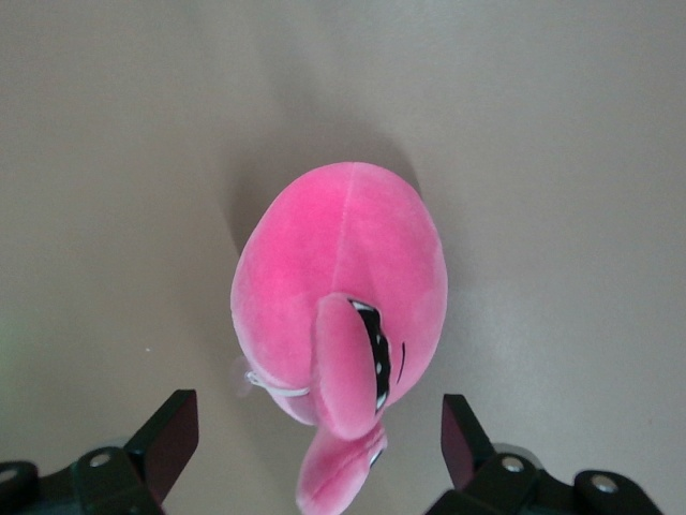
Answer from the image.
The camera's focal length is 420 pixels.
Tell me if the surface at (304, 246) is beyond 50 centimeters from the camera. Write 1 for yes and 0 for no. 0
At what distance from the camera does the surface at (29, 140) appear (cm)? 34.1 centimeters
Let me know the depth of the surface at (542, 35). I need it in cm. 26.7 centimeters
